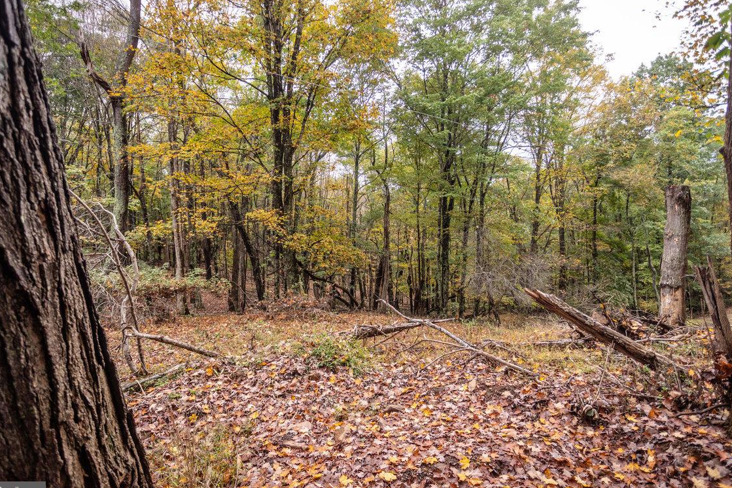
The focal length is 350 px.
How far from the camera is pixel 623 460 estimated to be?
3399 millimetres

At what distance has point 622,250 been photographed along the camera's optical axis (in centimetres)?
1972

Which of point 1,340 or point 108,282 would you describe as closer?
point 1,340

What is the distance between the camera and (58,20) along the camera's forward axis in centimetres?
1097

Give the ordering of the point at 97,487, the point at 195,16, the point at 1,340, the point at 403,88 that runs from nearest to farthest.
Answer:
the point at 1,340
the point at 97,487
the point at 195,16
the point at 403,88

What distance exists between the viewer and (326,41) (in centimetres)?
1091

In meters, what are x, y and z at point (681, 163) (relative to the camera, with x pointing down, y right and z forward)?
(-4.12, 16.14, 17.31)

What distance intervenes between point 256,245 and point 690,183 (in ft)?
74.0

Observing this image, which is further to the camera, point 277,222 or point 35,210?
point 277,222

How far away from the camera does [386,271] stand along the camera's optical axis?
17618 mm

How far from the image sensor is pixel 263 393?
5.48 m

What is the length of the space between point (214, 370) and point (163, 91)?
7.99 meters

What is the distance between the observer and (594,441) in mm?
3749

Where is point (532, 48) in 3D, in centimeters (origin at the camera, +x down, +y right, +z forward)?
(-863, 736, 1488)

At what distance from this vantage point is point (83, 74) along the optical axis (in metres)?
13.6

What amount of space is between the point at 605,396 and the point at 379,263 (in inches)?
677

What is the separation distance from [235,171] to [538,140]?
14.6m

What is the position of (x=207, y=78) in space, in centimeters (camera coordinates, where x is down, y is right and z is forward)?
(-511, -483, 1067)

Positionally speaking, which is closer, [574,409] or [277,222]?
[574,409]

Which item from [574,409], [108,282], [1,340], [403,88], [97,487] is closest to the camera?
[1,340]

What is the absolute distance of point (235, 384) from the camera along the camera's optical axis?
5803mm

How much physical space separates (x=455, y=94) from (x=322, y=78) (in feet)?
21.1

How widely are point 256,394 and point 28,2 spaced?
41.6 feet
